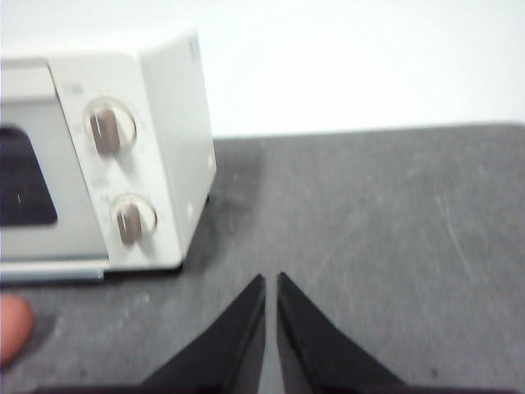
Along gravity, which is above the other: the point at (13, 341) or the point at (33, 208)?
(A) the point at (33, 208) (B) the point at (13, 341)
(A) the point at (33, 208)
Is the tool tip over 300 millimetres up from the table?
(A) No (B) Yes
(A) No
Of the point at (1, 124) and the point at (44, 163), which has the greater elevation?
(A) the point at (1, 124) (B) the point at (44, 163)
(A) the point at (1, 124)
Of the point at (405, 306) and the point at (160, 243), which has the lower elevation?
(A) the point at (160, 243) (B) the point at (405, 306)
(B) the point at (405, 306)
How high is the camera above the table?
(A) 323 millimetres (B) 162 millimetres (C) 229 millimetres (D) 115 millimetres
(C) 229 millimetres
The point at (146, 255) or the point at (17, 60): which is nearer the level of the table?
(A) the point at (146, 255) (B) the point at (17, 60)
(A) the point at (146, 255)
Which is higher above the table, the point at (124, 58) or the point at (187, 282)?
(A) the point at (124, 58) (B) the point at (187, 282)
(A) the point at (124, 58)
